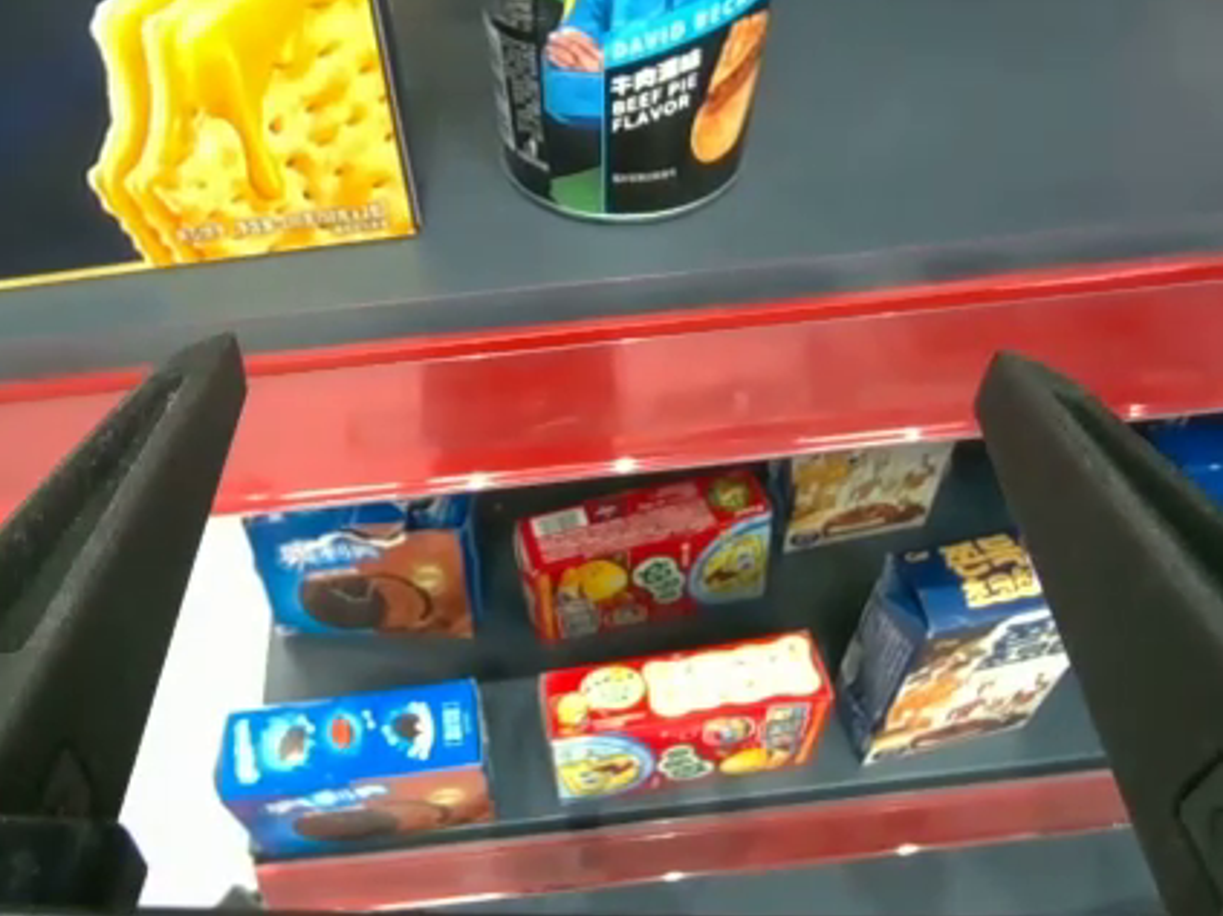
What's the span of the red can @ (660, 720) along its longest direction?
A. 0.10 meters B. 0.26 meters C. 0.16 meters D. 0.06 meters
C
